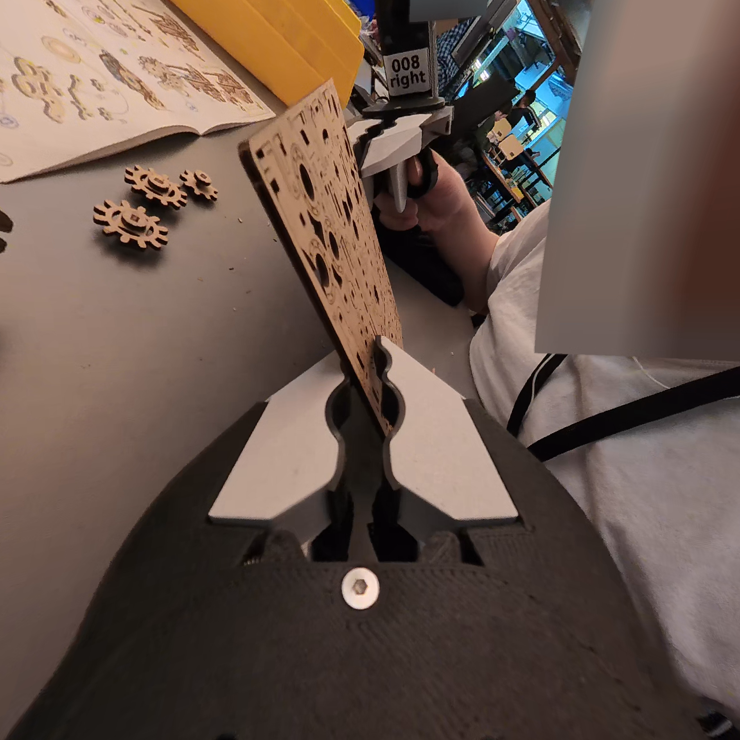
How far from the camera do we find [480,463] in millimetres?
75

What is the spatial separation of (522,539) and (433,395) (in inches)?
1.79

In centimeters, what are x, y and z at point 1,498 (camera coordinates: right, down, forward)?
(-10.6, 3.7, 9.1)

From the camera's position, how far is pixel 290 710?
0.039 metres

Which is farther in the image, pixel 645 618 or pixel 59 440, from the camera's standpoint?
pixel 645 618

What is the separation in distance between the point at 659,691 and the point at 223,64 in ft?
1.630

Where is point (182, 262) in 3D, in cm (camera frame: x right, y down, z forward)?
(-10.2, -5.9, 17.3)

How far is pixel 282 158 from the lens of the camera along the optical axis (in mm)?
83

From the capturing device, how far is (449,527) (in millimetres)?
63

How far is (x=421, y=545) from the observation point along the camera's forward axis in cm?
17.2

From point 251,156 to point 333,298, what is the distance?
4.6 centimetres

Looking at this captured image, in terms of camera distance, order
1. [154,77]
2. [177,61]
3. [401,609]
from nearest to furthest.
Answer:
1. [401,609]
2. [154,77]
3. [177,61]

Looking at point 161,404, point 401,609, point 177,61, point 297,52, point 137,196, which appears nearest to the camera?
point 401,609

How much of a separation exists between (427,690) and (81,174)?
238 millimetres

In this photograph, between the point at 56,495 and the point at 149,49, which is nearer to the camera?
the point at 56,495

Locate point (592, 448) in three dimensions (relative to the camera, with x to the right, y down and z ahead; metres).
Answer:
(0.156, 0.055, 0.220)

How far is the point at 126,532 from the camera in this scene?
4.12 inches

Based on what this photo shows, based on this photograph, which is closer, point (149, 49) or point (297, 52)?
point (149, 49)

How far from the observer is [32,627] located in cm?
8.4

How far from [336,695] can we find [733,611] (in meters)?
0.221

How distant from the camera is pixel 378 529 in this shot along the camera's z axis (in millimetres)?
169

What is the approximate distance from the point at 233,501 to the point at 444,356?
290mm

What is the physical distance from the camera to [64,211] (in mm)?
144
